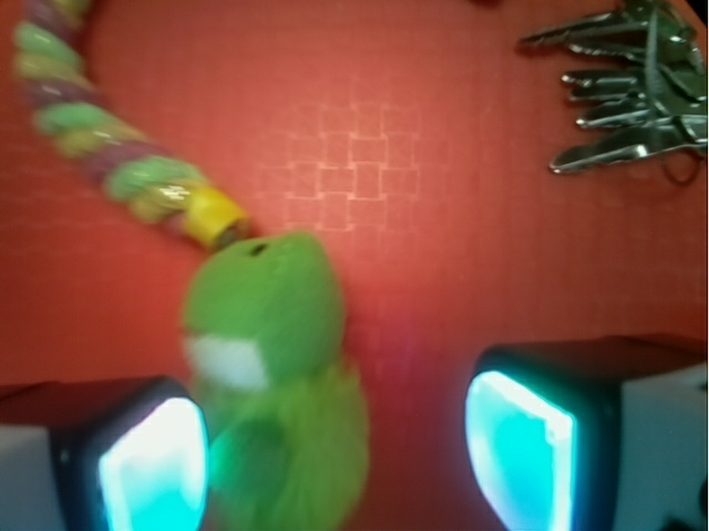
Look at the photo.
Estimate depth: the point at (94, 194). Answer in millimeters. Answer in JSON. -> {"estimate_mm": 106}
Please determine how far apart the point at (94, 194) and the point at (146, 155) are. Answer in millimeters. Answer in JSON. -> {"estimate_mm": 26}
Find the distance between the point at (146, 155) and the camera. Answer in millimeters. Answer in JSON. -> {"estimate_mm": 94}
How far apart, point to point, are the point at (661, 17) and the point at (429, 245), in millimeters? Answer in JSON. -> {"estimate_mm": 100}
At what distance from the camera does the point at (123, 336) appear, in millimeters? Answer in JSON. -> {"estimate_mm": 104}
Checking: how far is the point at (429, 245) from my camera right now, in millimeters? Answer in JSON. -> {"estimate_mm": 102}
